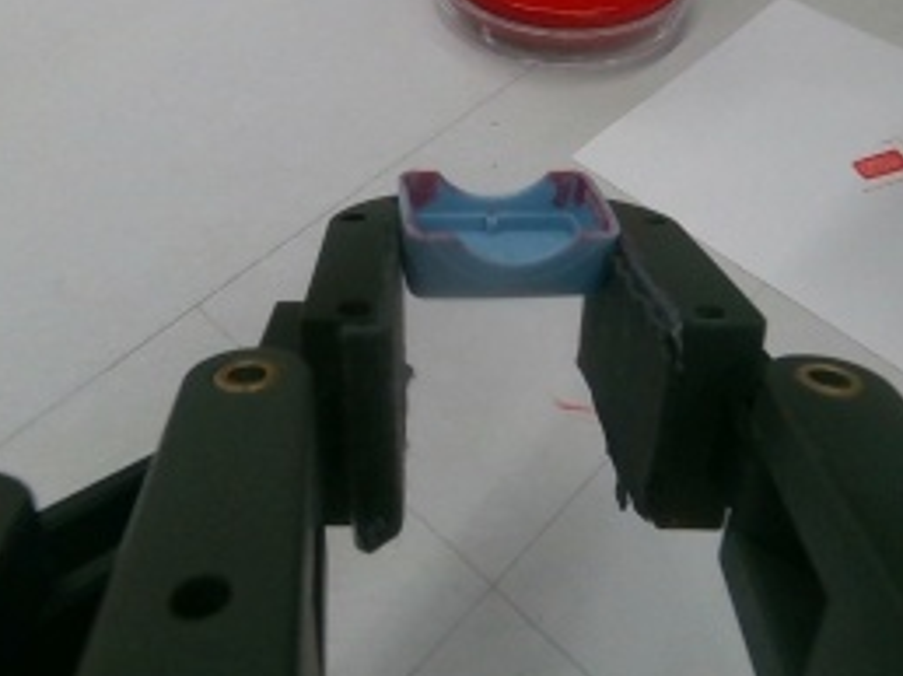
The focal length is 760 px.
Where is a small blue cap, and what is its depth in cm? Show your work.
Location: (509, 232)
Endpoints: (404, 234), (617, 234)
Span in the image = 617 - 404 = 213 px
Real span ~ 2.3 cm
Distance from the camera = focal length * real span / span in the image = 760 * 2.3 / 213 = 8.2 cm
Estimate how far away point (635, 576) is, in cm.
14.0
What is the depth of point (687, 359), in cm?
6.8
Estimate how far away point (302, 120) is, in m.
0.211
